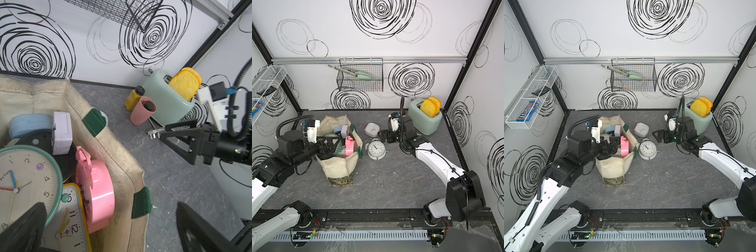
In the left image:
**Planning a pinch grasp on the pink cup at pixel (142, 111): how wide is it?**
7.2 centimetres.

**what depth is the pink cup at pixel (142, 111) at**
55.4 centimetres.

